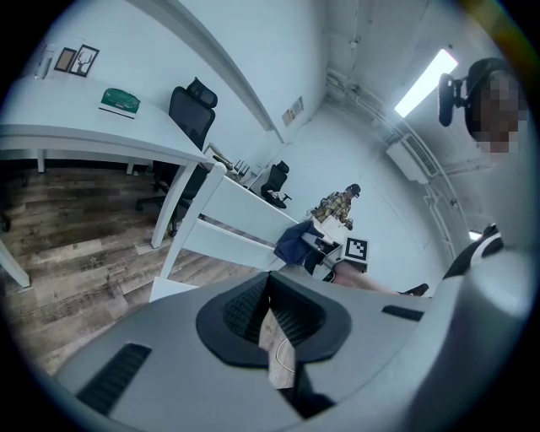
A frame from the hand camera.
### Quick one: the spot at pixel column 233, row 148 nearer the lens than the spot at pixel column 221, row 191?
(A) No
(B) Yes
A

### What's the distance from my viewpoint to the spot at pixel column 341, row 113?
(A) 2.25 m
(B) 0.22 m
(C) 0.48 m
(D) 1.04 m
A

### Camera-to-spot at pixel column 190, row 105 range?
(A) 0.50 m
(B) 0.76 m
B

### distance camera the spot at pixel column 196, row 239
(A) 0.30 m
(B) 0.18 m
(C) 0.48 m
A

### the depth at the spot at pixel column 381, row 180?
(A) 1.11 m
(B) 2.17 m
B

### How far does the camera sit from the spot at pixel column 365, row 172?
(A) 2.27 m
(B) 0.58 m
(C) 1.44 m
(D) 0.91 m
A

